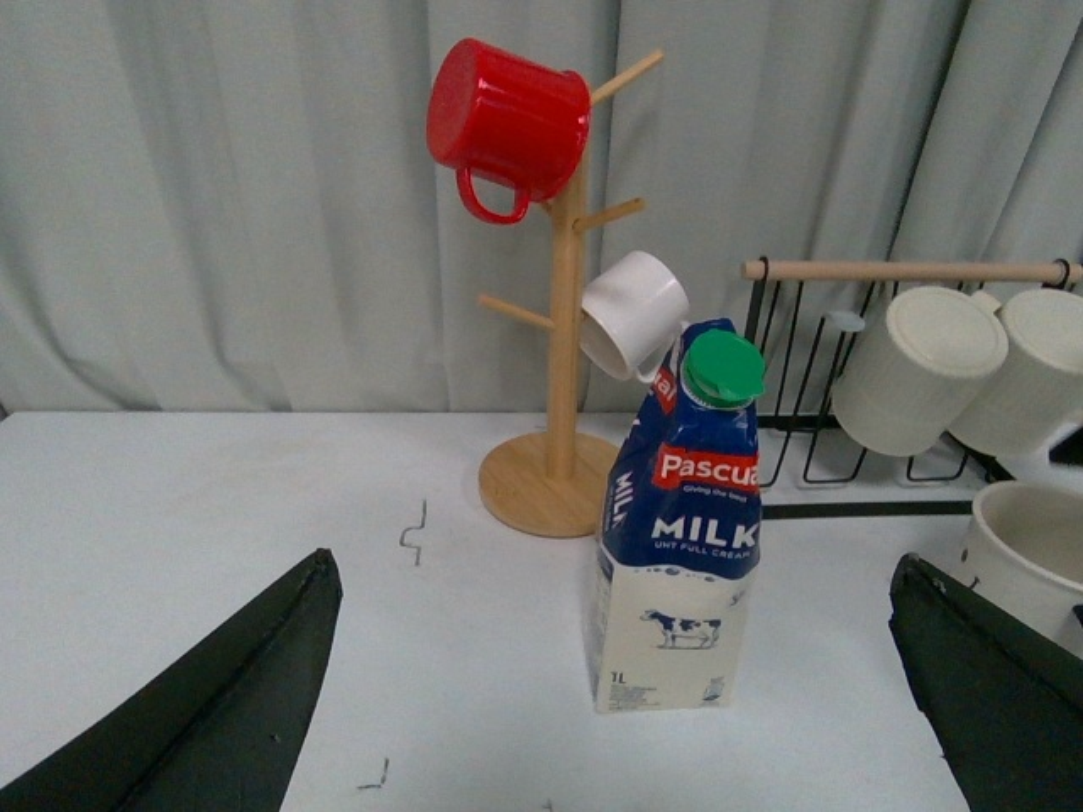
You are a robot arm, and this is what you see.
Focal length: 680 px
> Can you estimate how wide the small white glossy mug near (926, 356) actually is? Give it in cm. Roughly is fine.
8
